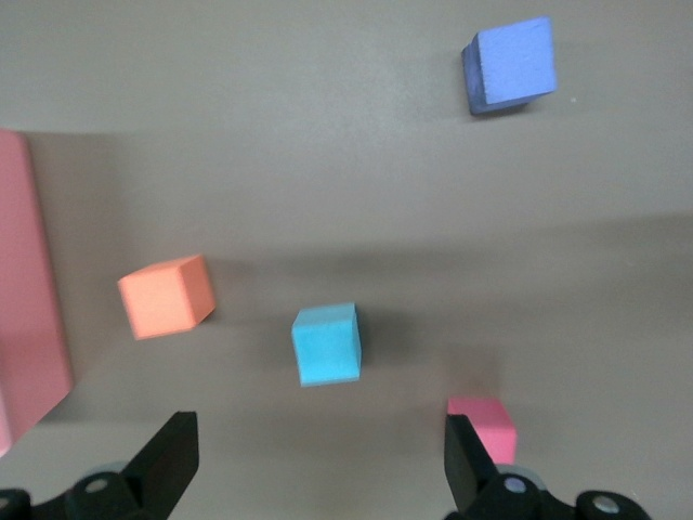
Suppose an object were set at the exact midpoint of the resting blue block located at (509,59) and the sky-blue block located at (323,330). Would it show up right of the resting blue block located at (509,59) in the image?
no
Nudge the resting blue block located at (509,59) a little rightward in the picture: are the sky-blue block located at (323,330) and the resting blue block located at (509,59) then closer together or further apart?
further apart
